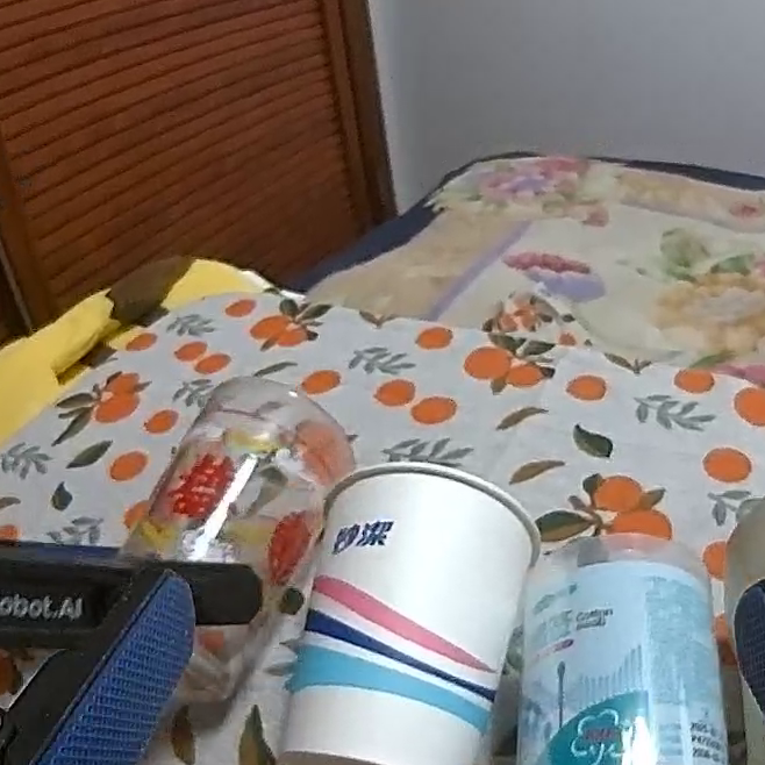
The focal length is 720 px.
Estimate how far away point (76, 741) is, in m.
0.070
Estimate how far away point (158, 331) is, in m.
0.425
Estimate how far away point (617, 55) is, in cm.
191.1
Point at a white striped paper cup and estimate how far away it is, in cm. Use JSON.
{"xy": [422, 564], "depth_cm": 18.6}
